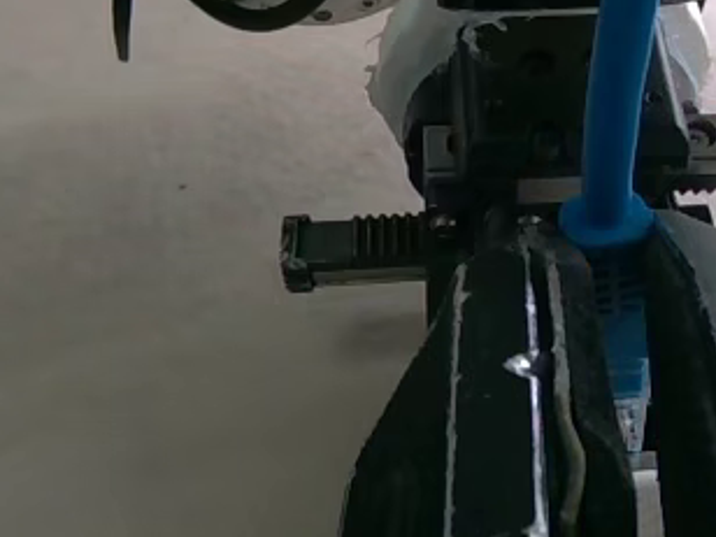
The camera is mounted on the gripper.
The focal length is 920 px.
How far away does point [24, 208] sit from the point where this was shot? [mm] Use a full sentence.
In this image, the depth of point [24, 208] is roughly 252 mm.
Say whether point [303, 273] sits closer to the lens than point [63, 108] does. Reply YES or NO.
YES
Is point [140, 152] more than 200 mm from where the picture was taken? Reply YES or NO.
YES
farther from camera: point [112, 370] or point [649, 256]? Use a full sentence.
Between point [112, 370] and point [649, 256], the one lying at greater depth is point [112, 370].
